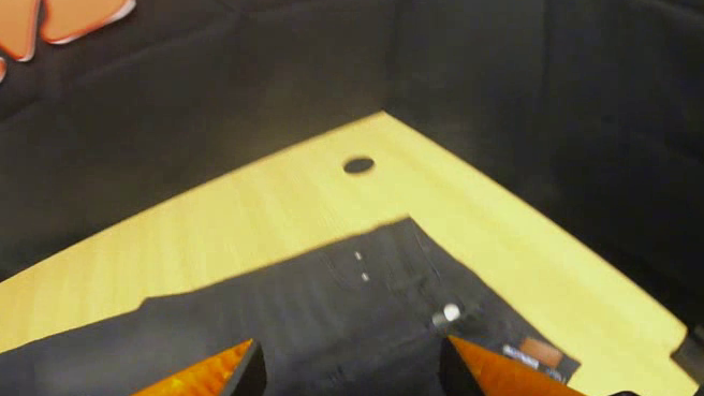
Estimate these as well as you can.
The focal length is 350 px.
the surface at x=598, y=345-the surface at x=118, y=141 closer to camera = the surface at x=598, y=345
the surface at x=110, y=196 vs the surface at x=380, y=247 depth delta = 13.1 centimetres
farther object (the surface at x=149, y=273 | the surface at x=293, y=58) = the surface at x=293, y=58
the surface at x=79, y=127 distance from lens = 47.2 centimetres
